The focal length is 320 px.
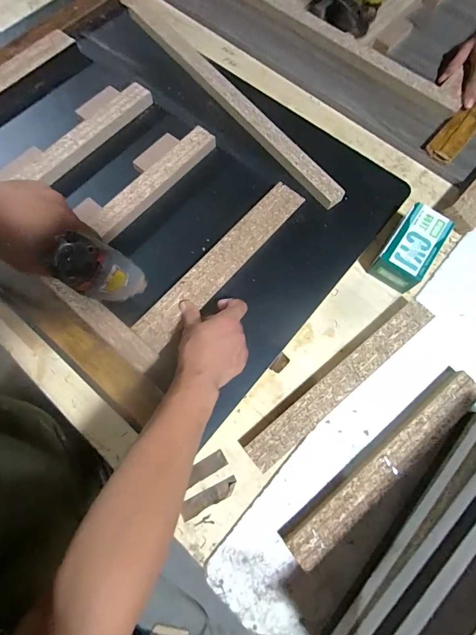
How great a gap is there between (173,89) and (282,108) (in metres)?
0.20

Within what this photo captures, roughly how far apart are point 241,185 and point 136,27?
42.3cm

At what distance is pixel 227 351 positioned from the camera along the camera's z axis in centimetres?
35.5

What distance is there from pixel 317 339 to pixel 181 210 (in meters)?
0.29

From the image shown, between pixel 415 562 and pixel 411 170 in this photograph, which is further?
pixel 411 170

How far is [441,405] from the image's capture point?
0.40 meters

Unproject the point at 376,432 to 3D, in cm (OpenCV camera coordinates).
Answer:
(18.0, 14.9, 41.1)

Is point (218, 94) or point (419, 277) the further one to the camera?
point (218, 94)

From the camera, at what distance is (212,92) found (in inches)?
22.06

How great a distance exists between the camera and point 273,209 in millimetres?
472

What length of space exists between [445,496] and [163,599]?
1.25 meters

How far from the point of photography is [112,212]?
0.47 meters

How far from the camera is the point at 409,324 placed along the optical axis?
43.4 centimetres

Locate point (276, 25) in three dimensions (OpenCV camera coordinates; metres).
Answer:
(0.077, -0.586, 0.637)

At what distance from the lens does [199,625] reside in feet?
3.41

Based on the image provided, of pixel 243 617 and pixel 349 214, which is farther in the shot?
pixel 349 214

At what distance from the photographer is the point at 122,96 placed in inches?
21.18

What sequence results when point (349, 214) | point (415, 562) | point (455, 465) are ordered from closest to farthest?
point (415, 562), point (455, 465), point (349, 214)

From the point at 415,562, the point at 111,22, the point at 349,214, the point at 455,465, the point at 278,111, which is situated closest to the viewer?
the point at 415,562

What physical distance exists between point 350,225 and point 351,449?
1.073 feet

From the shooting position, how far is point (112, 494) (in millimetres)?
236

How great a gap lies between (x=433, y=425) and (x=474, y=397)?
0.229ft

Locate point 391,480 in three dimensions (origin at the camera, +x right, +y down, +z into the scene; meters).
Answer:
(0.182, 0.192, 0.375)
